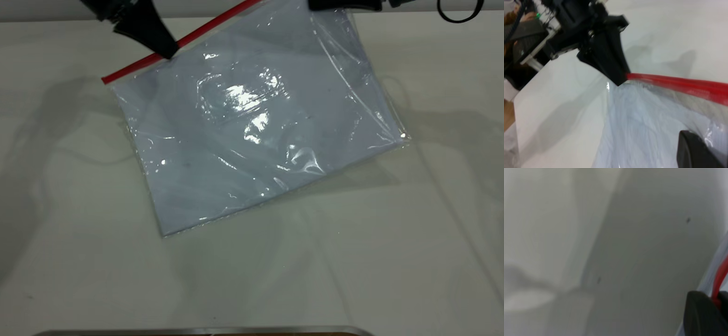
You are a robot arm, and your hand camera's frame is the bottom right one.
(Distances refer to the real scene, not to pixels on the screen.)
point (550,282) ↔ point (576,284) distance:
1 in
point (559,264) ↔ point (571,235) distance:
1 in
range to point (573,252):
8 in
